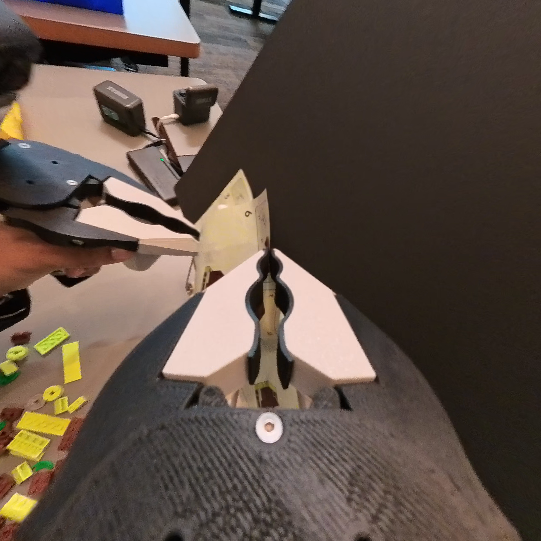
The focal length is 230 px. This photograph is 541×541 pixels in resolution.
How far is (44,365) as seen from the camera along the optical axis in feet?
0.937

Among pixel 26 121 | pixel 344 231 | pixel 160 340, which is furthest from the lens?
pixel 26 121

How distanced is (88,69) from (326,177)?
2.279 feet

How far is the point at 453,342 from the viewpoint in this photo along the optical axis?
0.105 m

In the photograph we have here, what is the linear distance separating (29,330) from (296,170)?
1.272 ft

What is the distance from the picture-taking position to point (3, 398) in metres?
0.263

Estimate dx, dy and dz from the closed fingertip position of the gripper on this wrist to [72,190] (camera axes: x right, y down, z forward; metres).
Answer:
(-0.145, -0.044, 0.013)

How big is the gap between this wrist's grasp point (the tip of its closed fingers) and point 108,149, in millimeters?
480

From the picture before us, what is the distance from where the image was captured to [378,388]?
0.201 feet

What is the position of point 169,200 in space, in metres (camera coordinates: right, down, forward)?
(-0.184, -0.129, 0.415)

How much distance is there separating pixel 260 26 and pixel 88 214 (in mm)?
3408

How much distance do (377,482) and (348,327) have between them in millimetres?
42

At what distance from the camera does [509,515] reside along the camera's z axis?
9.8cm

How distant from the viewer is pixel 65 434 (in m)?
0.265

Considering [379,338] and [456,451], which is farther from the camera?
[379,338]

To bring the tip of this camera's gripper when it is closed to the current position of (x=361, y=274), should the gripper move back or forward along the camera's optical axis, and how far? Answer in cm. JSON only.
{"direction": "back", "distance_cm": 2.4}

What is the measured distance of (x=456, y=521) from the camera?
1.51 inches

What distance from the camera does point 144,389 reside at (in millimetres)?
61

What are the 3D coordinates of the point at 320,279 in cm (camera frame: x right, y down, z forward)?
(3.2, 0.6, 14.7)

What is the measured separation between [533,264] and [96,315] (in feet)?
1.402

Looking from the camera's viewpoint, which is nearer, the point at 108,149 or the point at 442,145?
the point at 442,145

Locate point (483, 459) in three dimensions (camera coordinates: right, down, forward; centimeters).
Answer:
(9.6, 8.5, 10.2)

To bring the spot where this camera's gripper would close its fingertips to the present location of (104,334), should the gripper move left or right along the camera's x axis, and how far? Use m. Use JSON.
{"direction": "left", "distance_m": 0.233}

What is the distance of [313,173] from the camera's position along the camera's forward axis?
14.5 cm

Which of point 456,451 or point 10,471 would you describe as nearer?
point 456,451

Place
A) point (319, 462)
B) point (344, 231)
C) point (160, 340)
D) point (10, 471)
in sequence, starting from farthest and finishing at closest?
point (10, 471)
point (344, 231)
point (160, 340)
point (319, 462)

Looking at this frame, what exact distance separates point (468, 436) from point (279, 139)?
0.199 m
